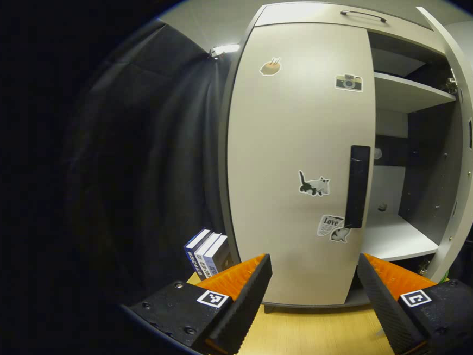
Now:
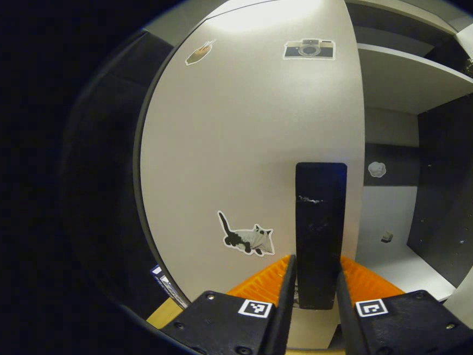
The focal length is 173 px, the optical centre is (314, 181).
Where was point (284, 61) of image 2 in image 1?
[335, 90]
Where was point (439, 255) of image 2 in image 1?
[422, 220]
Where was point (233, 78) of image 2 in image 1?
[305, 95]
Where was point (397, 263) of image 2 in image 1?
[390, 226]
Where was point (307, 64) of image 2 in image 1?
[347, 94]
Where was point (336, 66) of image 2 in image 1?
[363, 97]
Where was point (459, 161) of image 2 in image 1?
[435, 150]
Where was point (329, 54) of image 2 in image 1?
[359, 87]
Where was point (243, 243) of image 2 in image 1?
[310, 189]
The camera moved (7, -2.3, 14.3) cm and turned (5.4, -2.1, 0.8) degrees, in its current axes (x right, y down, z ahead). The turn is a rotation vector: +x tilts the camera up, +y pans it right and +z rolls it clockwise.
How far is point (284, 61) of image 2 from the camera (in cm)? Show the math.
In image 1: (335, 90)
Lens distortion: too large to triangulate
Depth by eye ≈ 12.3 cm
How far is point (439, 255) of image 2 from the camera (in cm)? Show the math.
In image 1: (422, 220)
Lens distortion: too large to triangulate
Depth by eye ≈ 29.0 cm
